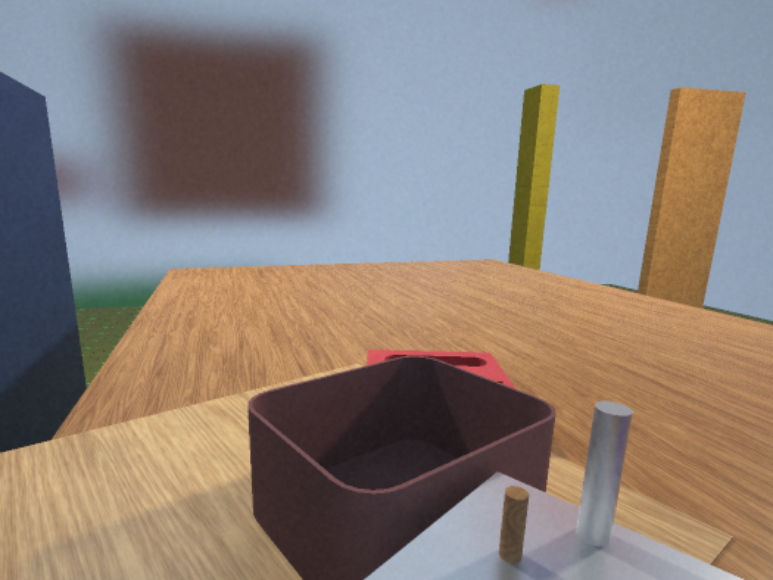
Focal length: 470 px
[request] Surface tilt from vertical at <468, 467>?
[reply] 1°.
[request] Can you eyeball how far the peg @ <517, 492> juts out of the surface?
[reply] 2.8 cm.
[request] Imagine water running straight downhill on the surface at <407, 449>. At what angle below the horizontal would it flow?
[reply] 0°.
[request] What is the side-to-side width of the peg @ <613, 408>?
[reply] 1.3 cm.
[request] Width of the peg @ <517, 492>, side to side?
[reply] 0.9 cm.
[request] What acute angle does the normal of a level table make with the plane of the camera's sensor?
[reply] 11°.
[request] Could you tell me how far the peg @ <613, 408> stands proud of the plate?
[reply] 5.7 cm.
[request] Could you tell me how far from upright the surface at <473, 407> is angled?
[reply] 0°.
